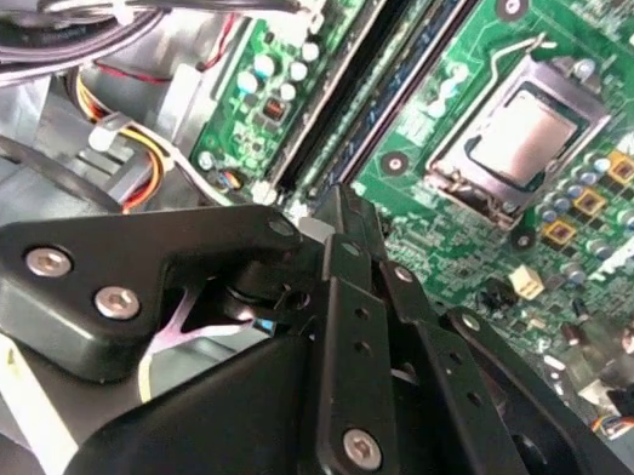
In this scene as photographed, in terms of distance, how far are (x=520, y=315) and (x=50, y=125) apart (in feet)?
0.796

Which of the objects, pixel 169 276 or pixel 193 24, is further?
pixel 193 24

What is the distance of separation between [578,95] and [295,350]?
0.167m

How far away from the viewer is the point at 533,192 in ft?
0.700

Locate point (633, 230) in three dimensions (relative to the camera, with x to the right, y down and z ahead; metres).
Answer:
(0.144, -0.003, 0.219)

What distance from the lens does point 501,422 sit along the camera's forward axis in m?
0.085

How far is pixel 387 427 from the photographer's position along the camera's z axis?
70 millimetres

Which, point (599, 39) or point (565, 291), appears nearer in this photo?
point (599, 39)

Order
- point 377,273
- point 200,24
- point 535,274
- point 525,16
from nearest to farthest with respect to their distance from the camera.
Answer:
point 377,273 → point 525,16 → point 200,24 → point 535,274

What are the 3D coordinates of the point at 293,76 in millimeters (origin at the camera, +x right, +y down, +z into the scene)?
(-9, -62, 187)

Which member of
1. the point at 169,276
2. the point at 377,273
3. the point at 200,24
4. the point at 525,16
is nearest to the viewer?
the point at 169,276

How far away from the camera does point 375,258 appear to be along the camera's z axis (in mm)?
136

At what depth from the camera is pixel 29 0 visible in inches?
8.03

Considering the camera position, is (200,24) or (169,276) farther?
(200,24)

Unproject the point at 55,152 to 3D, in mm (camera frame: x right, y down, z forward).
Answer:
(-102, -33, 184)

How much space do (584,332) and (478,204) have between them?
0.324 feet

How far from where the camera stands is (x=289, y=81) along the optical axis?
0.191m

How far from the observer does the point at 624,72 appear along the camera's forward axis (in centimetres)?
19.0

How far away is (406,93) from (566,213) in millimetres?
96

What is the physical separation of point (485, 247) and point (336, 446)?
19.2 cm

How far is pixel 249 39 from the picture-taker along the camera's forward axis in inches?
7.53

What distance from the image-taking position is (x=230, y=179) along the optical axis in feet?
0.727

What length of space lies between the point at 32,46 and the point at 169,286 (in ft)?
0.300
